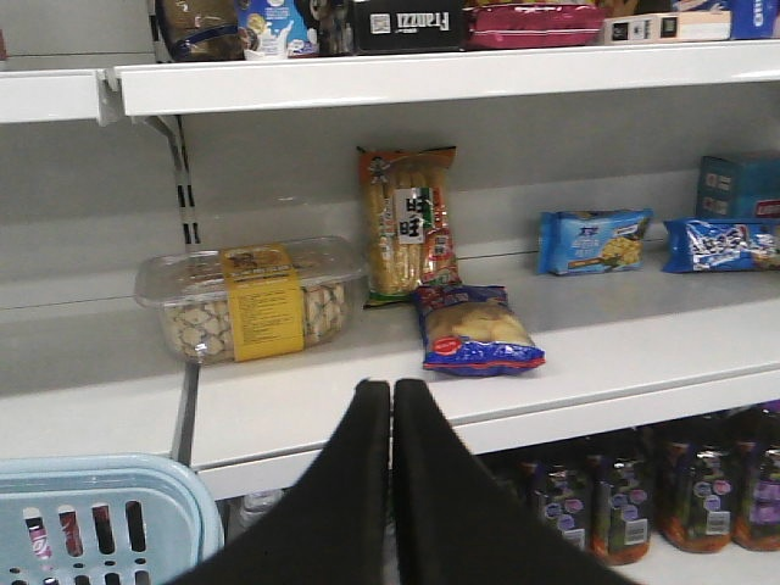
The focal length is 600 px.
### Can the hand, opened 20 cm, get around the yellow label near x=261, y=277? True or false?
True

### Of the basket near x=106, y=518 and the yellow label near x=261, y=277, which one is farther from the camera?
The yellow label

